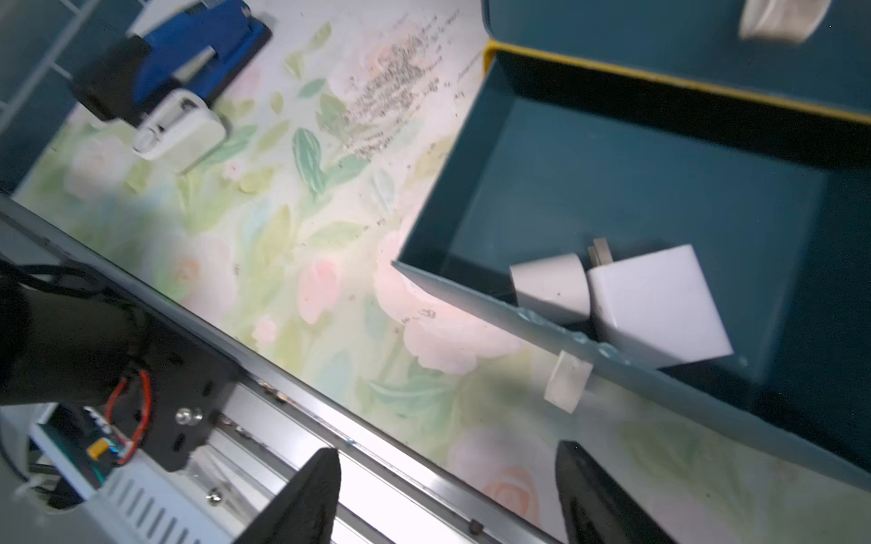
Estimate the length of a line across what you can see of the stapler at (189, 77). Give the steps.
Real span ≈ 13.9 cm
Opposite edges: (128, 123), (264, 24)
Span in pixels = sqrt((264 - 128)^2 + (123 - 24)^2) = 168 px
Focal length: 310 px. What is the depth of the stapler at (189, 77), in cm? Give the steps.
Depth = focal length * real span / span in pixels = 310 * 13.9 / 168 = 25.6 cm
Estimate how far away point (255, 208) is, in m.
0.243
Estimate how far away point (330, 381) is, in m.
0.198
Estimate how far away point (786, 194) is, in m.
0.171
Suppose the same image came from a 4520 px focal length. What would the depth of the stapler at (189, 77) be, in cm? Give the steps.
Depth = focal length * real span / span in pixels = 4520 * 13.9 / 168 = 374.0 cm
